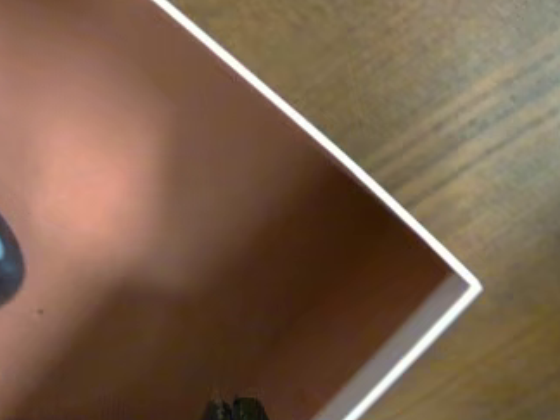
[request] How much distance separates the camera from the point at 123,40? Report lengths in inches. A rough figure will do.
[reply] 8 in
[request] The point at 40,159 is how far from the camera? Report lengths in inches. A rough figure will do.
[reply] 9 in
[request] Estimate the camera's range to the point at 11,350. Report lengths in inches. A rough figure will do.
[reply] 9 in
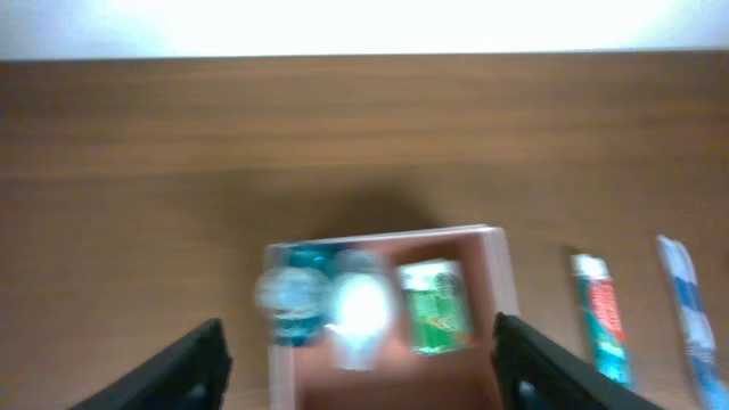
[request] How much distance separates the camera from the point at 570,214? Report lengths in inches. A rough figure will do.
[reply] 17 in
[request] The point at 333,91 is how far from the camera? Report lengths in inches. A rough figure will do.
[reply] 18 in
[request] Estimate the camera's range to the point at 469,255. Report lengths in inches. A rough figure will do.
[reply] 15 in
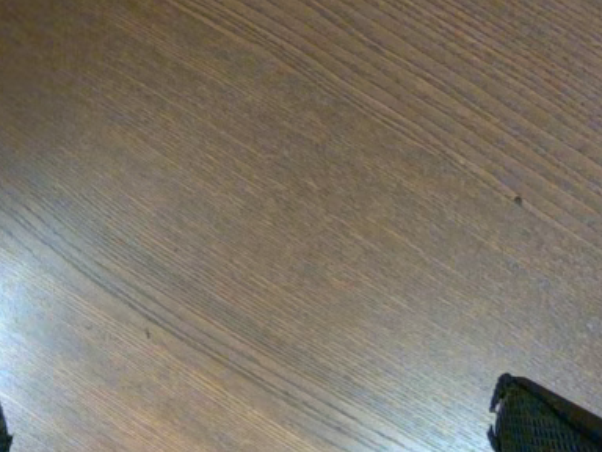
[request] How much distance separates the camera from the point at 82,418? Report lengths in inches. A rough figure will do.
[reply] 12 in
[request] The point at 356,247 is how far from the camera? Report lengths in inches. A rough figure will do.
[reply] 11 in
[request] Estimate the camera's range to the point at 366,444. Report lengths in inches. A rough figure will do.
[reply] 12 in
